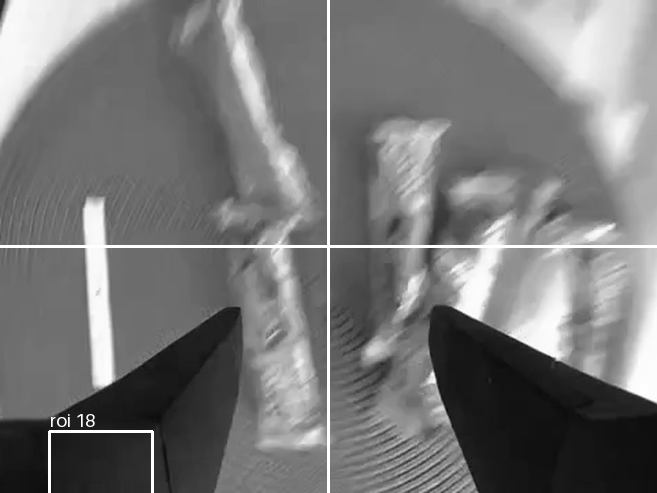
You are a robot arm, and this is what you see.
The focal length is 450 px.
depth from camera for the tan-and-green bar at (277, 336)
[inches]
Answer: approx. 8.5 inches
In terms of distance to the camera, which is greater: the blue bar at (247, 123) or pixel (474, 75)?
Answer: pixel (474, 75)
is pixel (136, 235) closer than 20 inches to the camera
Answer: yes
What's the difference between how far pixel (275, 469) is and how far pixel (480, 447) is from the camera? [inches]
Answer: approx. 6.2 inches
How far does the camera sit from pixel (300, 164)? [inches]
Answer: approx. 9.6 inches
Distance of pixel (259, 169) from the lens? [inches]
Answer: approx. 8.6 inches
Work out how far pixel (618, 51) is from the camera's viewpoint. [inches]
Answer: approx. 10.8 inches
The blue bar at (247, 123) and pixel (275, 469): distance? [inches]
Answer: approx. 7.3 inches
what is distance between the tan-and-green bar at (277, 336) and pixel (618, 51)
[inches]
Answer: approx. 10.1 inches
